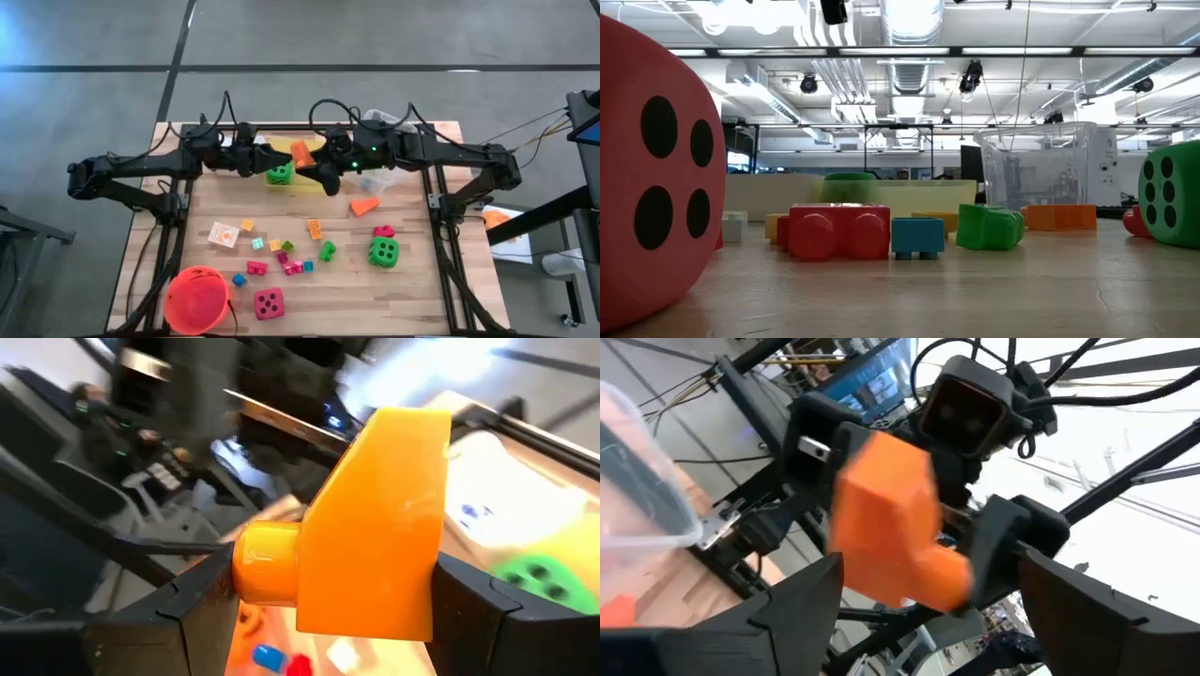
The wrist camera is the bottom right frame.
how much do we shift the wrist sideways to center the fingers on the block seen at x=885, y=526 Left 1.6 cm
